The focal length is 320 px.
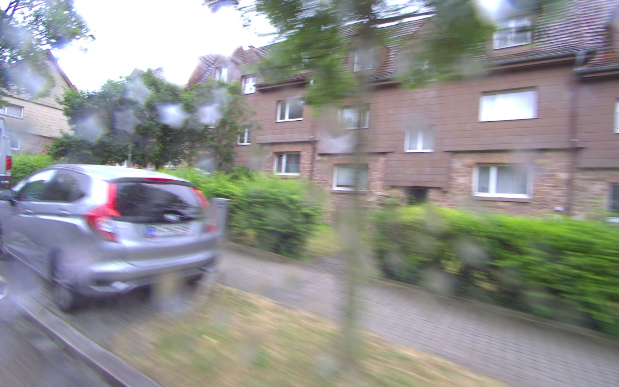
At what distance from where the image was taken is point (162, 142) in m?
13.5

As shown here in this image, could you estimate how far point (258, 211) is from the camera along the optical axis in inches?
270

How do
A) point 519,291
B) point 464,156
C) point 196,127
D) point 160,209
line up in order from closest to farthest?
1. point 160,209
2. point 519,291
3. point 464,156
4. point 196,127

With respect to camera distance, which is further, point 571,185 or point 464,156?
point 464,156

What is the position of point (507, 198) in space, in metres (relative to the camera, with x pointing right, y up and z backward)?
(6.99, 0.14, -11.32)

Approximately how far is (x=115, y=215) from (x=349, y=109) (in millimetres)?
2536

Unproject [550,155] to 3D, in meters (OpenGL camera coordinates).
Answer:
(8.10, 1.52, -10.77)

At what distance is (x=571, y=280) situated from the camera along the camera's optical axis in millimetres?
4265

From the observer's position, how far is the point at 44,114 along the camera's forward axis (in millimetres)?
29857

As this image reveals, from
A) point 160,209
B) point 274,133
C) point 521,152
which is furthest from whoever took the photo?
point 274,133

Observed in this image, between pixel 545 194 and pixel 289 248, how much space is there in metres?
9.39

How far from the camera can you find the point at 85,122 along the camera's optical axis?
11.7 metres

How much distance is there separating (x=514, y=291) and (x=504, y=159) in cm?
817

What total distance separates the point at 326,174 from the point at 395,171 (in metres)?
3.34

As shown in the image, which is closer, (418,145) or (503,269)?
(503,269)

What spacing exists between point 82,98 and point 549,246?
15.0 metres

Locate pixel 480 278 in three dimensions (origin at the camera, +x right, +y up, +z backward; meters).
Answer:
(2.77, -1.19, -5.19)

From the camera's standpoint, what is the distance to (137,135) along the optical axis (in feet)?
42.6

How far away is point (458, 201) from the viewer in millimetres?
12182

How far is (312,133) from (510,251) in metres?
11.6

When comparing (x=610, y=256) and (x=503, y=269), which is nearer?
(x=610, y=256)

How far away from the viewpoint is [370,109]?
8.28ft

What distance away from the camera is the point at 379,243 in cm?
561
